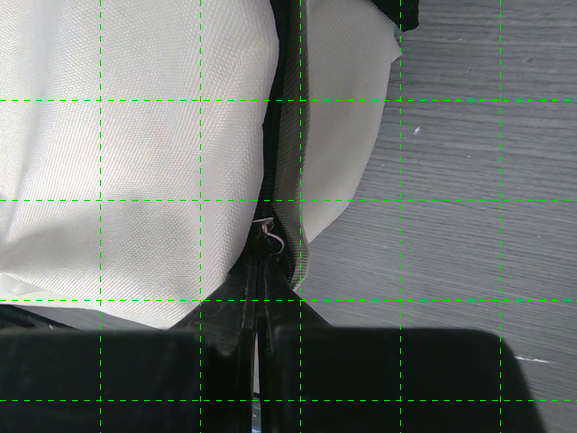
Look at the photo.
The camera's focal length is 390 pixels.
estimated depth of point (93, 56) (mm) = 120
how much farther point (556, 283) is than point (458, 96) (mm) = 38
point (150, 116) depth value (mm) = 121
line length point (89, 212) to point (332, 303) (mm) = 176
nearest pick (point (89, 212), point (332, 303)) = point (89, 212)
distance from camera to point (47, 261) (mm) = 166
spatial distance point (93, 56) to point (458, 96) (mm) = 146
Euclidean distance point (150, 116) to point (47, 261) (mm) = 93
